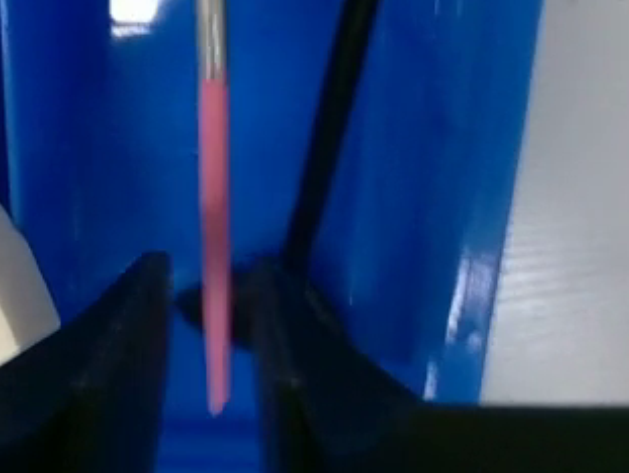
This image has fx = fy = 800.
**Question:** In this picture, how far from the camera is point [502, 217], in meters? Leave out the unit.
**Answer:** 0.142

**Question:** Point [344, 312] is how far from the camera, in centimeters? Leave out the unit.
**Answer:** 22.6

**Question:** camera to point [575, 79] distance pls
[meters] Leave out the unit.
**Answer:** 0.217

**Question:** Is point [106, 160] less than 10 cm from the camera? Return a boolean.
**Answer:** false

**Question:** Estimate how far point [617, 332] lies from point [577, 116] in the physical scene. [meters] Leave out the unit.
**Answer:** 0.069

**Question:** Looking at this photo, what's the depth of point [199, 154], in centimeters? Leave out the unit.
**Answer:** 21.2

